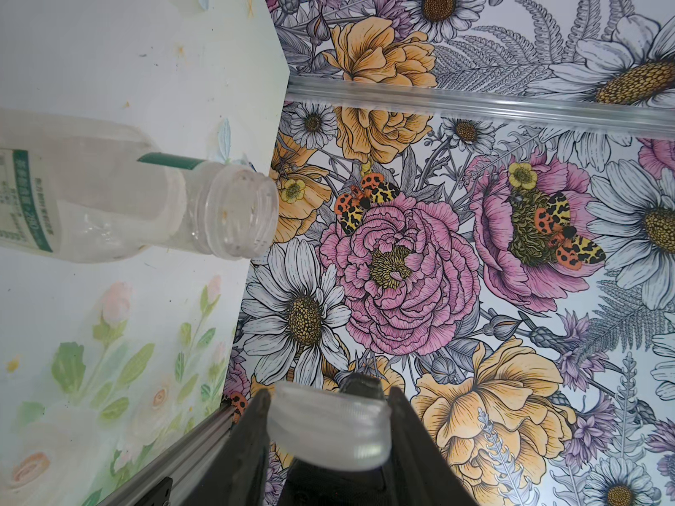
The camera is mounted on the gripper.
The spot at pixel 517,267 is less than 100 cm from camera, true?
Yep

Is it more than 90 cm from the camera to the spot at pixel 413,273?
Nope

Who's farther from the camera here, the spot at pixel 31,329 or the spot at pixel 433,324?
spot at pixel 433,324

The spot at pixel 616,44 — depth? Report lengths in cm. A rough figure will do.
47

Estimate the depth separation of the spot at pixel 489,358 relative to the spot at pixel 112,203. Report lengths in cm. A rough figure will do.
49

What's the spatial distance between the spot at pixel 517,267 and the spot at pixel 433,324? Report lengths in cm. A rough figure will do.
21

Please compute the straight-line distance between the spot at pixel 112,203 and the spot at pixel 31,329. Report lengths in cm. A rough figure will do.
19

